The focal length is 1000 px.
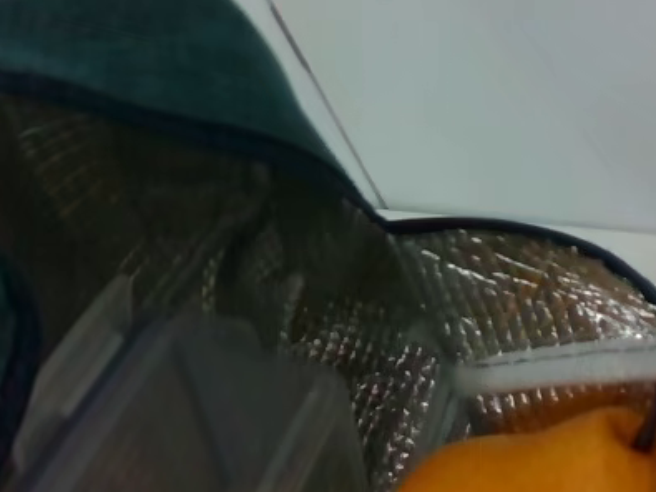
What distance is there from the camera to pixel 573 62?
1.391ft

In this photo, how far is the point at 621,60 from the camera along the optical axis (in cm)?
40.3

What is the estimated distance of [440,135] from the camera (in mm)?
532

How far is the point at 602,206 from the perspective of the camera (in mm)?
483

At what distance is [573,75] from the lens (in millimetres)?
430

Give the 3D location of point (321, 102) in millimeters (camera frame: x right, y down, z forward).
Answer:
(-4, -86, 598)

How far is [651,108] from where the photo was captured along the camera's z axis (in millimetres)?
411

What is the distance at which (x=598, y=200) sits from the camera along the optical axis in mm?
482

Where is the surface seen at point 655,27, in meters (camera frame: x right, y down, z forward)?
(0.125, -0.084, 0.378)

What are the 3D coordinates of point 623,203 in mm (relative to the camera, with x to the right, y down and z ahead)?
(140, -20, 470)

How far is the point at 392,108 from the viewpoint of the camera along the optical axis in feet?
1.79

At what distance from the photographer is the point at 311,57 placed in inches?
22.58
